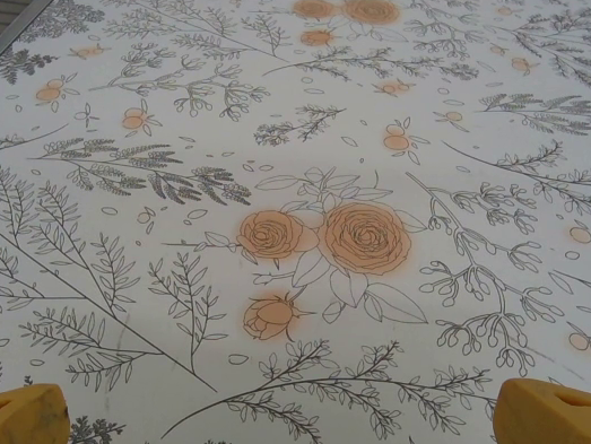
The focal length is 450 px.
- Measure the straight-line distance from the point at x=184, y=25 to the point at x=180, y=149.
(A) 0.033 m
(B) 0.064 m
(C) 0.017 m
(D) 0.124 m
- (D)
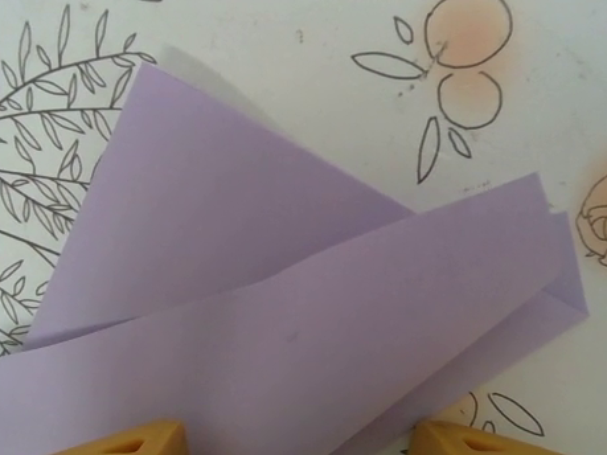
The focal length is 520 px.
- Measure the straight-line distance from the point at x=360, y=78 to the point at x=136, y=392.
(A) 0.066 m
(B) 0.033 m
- (A)
